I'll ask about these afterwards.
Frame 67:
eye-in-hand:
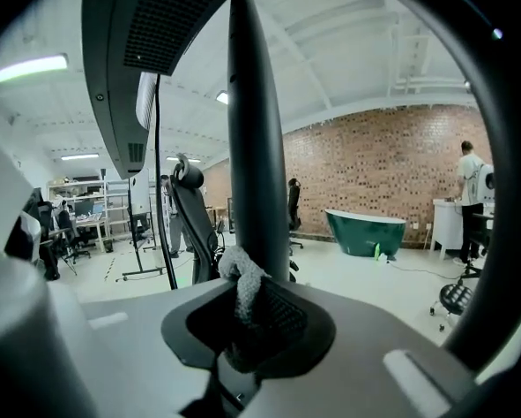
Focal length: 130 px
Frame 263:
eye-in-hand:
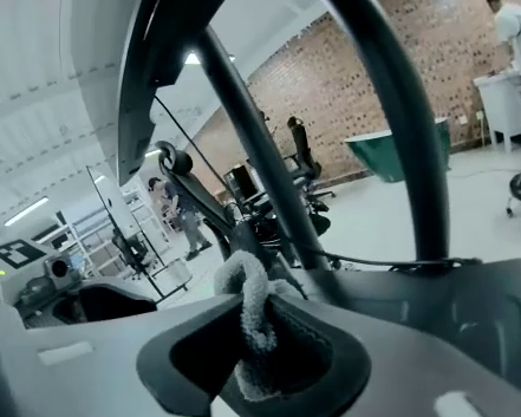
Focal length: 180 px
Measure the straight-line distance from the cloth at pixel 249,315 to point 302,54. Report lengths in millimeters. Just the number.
3254

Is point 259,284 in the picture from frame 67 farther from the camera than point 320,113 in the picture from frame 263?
No.

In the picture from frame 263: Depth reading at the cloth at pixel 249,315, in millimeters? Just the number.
90

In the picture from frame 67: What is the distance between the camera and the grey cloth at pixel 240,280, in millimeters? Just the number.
91

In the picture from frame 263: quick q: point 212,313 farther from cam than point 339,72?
No.

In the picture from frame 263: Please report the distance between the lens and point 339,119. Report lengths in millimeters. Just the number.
2393

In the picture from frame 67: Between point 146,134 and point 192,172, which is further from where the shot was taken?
point 192,172

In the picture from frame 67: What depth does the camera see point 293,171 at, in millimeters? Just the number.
2896

